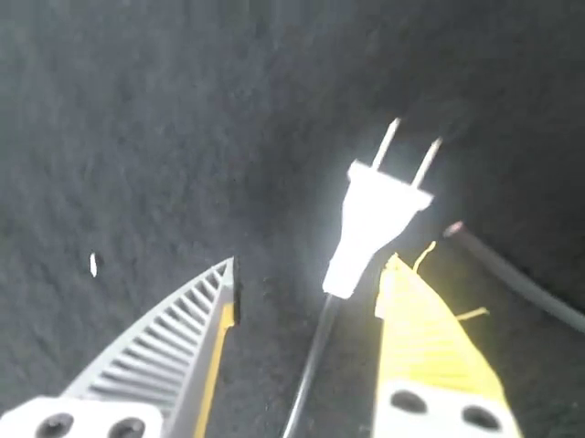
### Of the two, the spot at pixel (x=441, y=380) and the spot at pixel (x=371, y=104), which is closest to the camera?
The spot at pixel (x=441, y=380) is closer to the camera.

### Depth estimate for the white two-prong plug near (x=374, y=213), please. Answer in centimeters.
The white two-prong plug near (x=374, y=213) sits about 12.6 cm away.

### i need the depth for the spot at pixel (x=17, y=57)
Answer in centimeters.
It's about 13.1 cm away.

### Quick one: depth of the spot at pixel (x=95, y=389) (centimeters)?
Estimated at 7.8 cm.

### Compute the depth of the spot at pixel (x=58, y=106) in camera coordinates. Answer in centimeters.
Close to 13.4 cm.

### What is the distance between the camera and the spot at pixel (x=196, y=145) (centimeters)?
The camera is 13.0 cm from the spot at pixel (x=196, y=145).

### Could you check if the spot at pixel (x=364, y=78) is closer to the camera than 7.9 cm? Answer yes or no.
no

